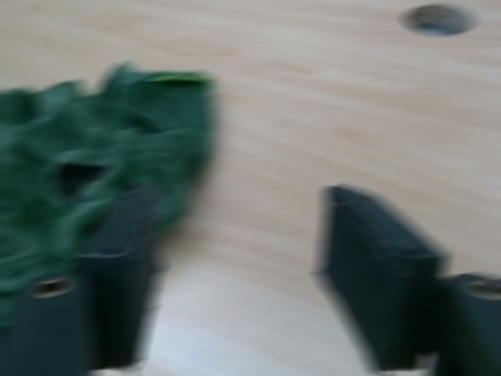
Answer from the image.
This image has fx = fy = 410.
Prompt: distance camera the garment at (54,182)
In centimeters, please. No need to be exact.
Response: about 22 cm

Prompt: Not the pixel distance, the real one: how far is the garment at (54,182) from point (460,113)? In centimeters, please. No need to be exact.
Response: about 25 cm

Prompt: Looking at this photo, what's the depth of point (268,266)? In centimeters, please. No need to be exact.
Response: about 21 cm

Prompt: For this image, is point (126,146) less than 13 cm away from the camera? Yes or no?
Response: no

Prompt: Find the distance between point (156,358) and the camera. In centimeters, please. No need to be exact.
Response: about 18 cm

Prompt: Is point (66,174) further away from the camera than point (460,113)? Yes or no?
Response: no

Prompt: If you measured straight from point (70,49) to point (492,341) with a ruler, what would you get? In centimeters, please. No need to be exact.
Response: about 38 cm

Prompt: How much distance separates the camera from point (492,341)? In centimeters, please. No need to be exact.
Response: about 6 cm

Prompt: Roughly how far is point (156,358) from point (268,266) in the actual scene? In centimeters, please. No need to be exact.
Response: about 7 cm

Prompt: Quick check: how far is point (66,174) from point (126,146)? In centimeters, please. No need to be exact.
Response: about 4 cm

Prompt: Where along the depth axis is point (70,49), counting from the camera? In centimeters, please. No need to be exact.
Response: about 35 cm

